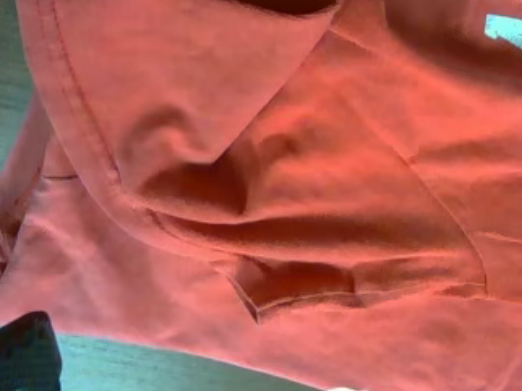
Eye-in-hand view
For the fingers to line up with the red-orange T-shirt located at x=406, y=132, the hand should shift 3.7 centimeters right.
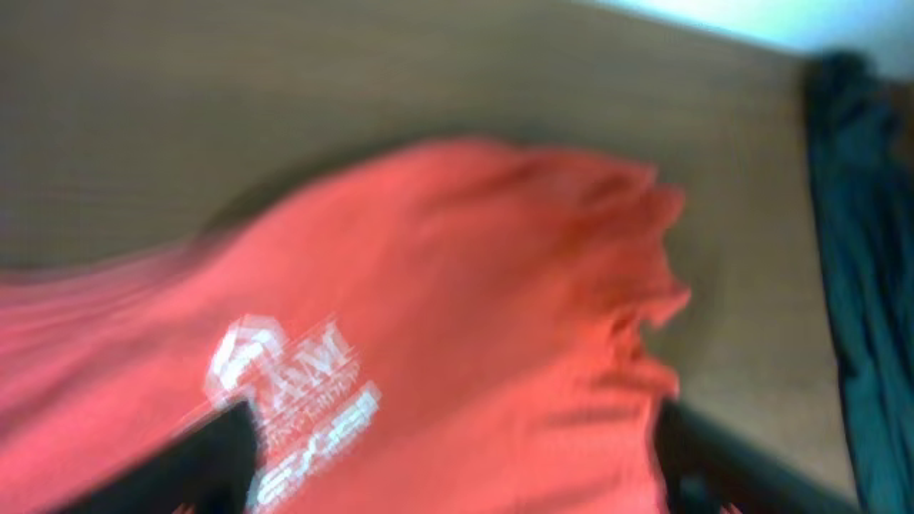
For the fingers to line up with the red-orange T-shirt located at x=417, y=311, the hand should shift 3.0 centimeters left.
